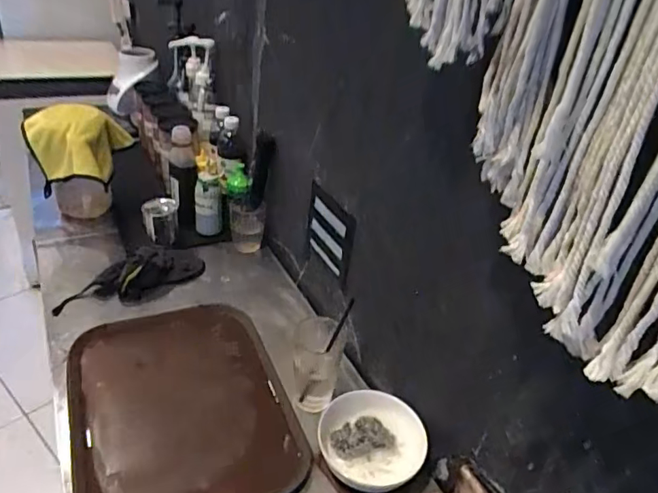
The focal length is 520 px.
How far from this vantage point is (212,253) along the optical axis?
112.3 centimetres

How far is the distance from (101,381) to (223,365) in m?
0.188

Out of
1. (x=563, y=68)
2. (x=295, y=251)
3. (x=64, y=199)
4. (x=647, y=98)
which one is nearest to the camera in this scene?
(x=647, y=98)

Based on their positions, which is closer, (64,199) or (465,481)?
(465,481)

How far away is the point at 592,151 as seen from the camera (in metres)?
0.366

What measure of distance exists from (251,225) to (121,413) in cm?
47.3

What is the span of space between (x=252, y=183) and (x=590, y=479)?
0.845 m

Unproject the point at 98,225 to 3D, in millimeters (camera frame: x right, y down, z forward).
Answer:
(-512, -47, 1148)

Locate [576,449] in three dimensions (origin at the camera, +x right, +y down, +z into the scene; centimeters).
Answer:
(24.2, 19.9, 50.7)

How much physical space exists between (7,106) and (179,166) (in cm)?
78.9

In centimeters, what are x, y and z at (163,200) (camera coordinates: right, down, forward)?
(-34.8, -9.7, 109.0)

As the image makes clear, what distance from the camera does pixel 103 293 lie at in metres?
0.963

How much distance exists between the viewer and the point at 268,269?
1.080 m

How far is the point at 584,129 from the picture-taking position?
374 mm

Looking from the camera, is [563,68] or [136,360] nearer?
[563,68]

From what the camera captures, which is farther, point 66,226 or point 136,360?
point 66,226

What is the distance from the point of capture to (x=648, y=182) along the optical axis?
1.077 feet

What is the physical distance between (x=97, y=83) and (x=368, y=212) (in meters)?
1.277

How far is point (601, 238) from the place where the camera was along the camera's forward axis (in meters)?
0.357

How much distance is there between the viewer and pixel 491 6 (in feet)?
1.351

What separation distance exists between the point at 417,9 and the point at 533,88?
0.154 meters

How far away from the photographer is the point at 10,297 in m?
1.969

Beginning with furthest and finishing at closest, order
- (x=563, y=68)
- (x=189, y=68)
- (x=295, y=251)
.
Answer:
(x=189, y=68), (x=295, y=251), (x=563, y=68)
